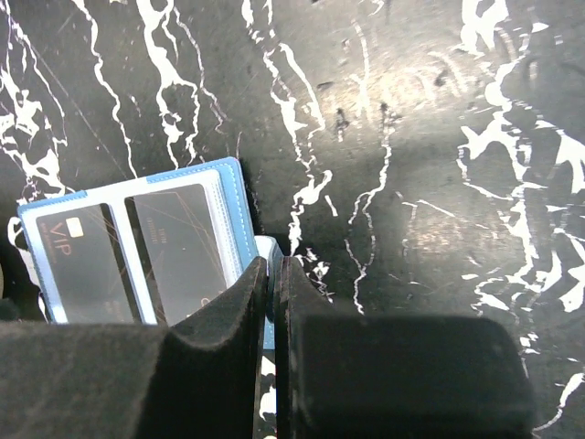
Is pixel (x=238, y=264) in excess of 10 inches from the lens? (Y/N) Answer: N
Depth order question: does pixel (x=227, y=294) come after pixel (x=494, y=148) going away from the camera? (Y/N) Answer: N
From the camera, how far is pixel (x=402, y=129), in inches? Number only. Answer: 6.5
the camera and pixel (x=522, y=323) less than 11 inches apart? (Y/N) Answer: Y
